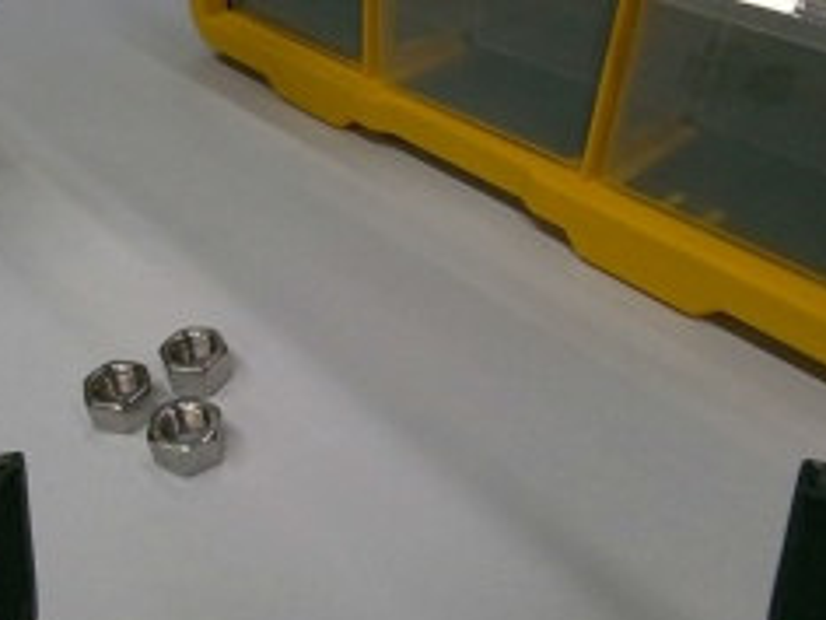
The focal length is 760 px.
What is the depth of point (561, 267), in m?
0.289
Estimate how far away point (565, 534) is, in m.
0.207
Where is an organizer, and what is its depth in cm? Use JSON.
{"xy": [785, 155], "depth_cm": 22.9}
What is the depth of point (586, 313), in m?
0.269
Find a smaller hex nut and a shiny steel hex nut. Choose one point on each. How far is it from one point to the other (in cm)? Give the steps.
Smaller hex nut: pixel (117, 387), depth ≈ 24.6 cm
Shiny steel hex nut: pixel (183, 432), depth ≈ 23.7 cm
Offset in the image plane ≈ 2.7 cm
Depth offset = 24.6 - 23.7 = 0.9 cm
Total distance = √(offset in the image plane² + depth offset²) = √(2.7² + 0.9²) = 2.8 cm
